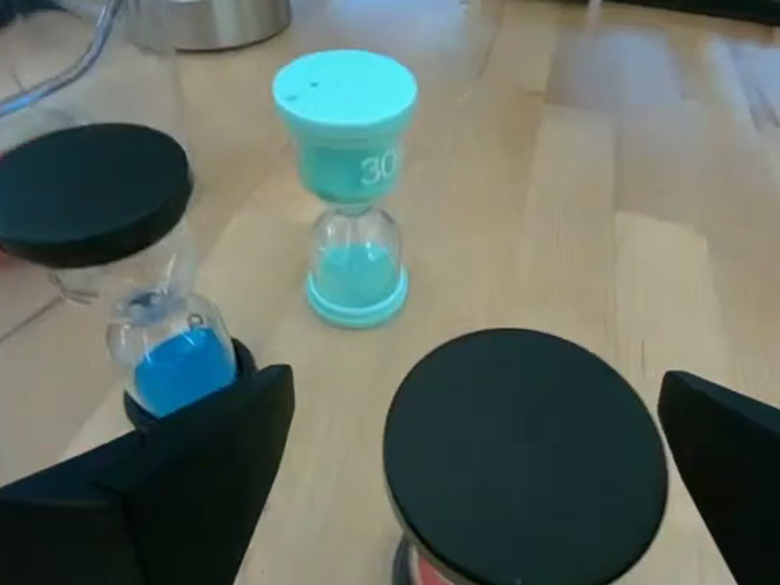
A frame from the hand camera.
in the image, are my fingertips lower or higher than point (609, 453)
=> Higher.
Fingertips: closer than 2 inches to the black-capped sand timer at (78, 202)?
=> No.
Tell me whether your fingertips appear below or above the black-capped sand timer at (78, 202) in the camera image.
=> Below.
